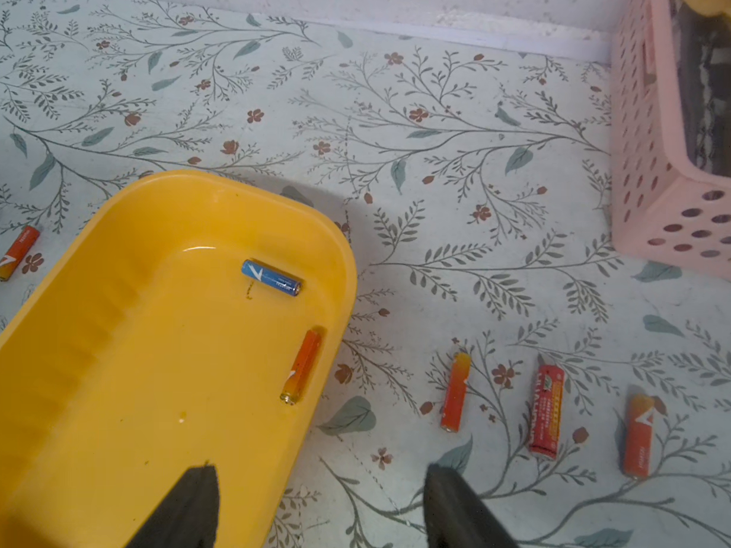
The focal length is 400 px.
**Question:** Which of point x=536, y=188 and point x=588, y=506 is the camera farther from?
**Answer:** Point x=536, y=188 is further.

**Question:** Could you check if point x=207, y=448 is closer to the camera than 50 cm?
**Answer:** Yes

**Question:** What's the straight distance from point x=536, y=188 over to point x=585, y=140?
**Answer:** Somewhere around 6.7 cm.

**Question:** Can you tell how far point x=389, y=185 is from the camera?
**Answer:** About 32.5 cm from the camera.

**Question:** Which is further into the scene, point x=684, y=111 or point x=171, y=178?
**Answer:** Point x=684, y=111 is the more distant one.

